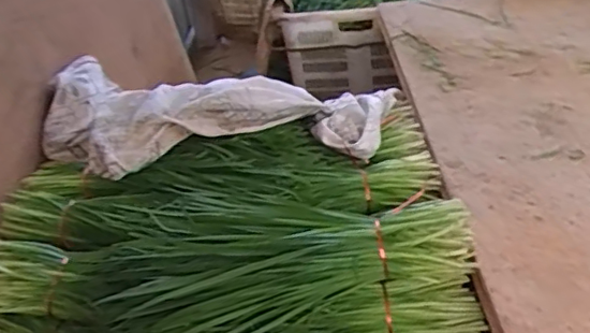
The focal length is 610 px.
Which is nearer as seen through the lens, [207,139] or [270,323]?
[270,323]

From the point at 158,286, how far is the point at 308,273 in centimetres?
18.4

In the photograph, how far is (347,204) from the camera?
0.925 m

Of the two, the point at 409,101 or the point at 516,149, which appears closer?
the point at 516,149

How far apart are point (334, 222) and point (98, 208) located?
0.341m

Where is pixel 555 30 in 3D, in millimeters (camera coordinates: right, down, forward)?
(551, -287, 1295)

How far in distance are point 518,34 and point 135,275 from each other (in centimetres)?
96.1

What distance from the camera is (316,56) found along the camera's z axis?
1.688m

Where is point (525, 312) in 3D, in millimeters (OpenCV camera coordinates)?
(259, 164, 690)

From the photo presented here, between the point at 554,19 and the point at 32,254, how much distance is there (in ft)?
3.725

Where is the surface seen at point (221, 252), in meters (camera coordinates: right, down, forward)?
(-0.093, 0.109, 0.775)

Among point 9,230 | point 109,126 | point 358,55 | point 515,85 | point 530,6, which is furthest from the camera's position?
point 358,55

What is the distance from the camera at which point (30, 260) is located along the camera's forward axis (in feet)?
2.624

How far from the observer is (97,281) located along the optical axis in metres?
0.770

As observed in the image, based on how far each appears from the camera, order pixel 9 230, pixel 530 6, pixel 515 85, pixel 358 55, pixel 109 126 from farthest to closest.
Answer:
pixel 358 55 → pixel 530 6 → pixel 515 85 → pixel 109 126 → pixel 9 230

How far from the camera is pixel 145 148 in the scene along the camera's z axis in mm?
940

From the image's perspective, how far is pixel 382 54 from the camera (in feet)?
5.373

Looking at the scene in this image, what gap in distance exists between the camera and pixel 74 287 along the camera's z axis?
76.8 centimetres

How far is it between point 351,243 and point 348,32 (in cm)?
98.3

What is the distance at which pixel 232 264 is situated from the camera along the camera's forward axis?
0.762 meters

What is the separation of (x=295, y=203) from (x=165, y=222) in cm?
19.0

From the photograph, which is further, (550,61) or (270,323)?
(550,61)

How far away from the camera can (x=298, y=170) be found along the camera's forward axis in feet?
3.109
